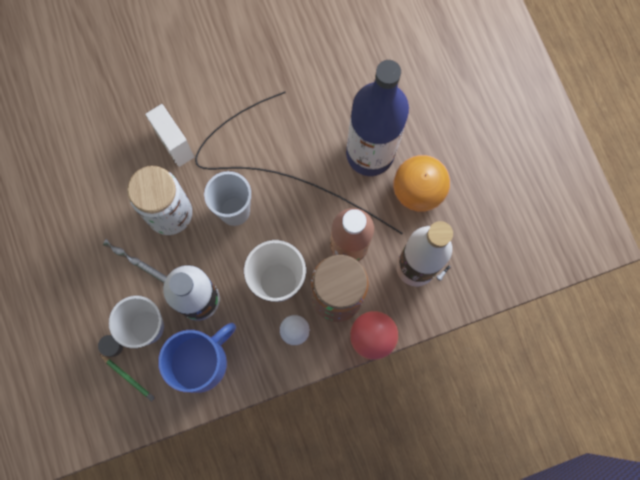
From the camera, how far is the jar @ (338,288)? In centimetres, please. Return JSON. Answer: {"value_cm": 100.6}
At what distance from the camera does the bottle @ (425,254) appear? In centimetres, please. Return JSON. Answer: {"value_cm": 99.5}
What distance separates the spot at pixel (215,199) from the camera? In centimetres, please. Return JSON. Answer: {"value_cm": 113.5}
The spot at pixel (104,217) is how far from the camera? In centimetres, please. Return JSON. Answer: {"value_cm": 117.8}
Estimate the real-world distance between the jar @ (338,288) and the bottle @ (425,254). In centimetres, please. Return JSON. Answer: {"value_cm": 12.1}
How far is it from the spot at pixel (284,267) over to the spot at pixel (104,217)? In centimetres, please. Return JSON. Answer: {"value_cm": 28.6}
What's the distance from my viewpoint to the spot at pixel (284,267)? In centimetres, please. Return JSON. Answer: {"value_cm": 116.0}
